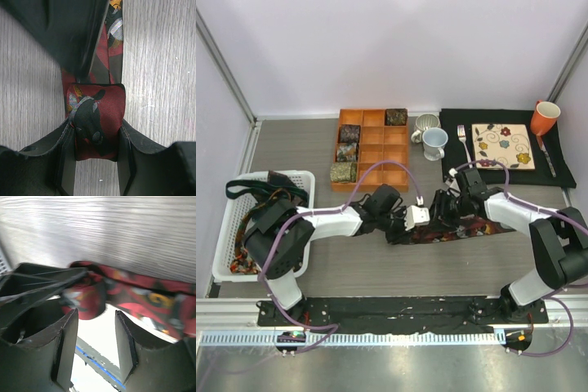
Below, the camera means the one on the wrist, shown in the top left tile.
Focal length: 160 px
- the compact roll @ (96,118) depth: 110 mm.
- farther item, the loose length @ (114,32) vs the spot at pixel (147,175): The loose length @ (114,32).
- camera range to the spot at pixel (10,56): 157 mm.
- the spot at pixel (181,128) depth value: 159 mm.
